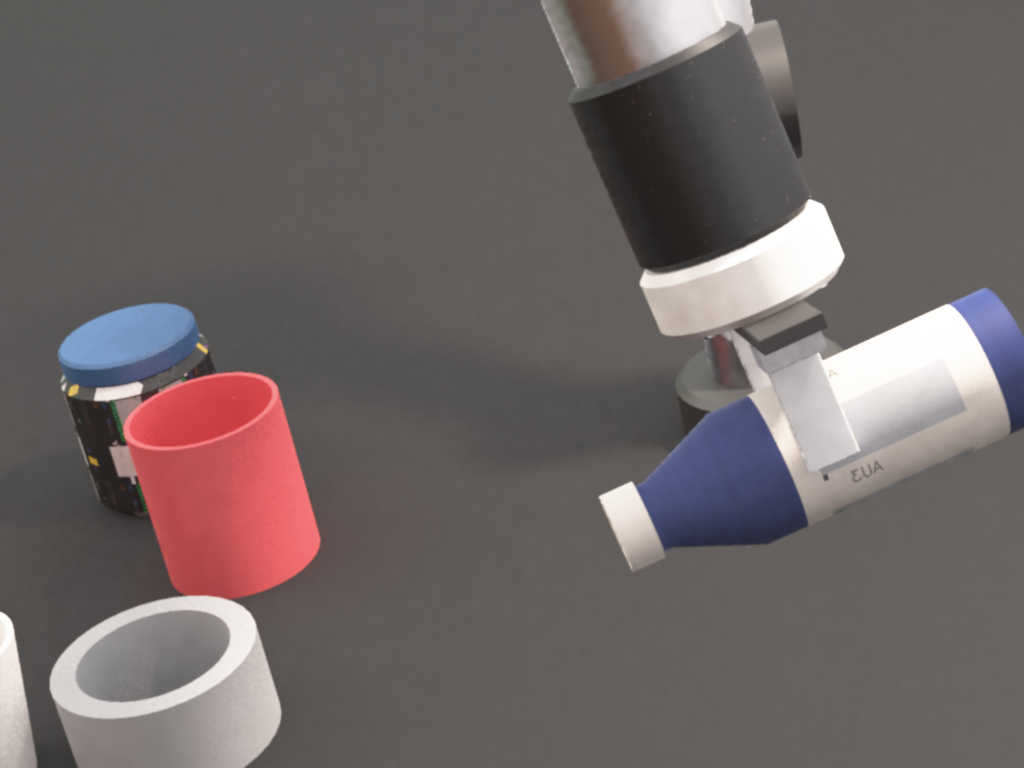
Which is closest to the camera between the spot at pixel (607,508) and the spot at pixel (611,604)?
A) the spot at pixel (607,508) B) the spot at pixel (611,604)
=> A
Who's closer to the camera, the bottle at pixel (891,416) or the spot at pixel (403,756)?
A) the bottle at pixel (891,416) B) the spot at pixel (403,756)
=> A
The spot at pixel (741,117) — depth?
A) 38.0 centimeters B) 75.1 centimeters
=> B
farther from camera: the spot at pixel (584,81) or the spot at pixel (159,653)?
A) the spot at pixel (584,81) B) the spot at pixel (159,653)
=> B
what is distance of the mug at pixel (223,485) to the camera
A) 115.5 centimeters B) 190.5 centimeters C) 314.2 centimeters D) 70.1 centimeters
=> A
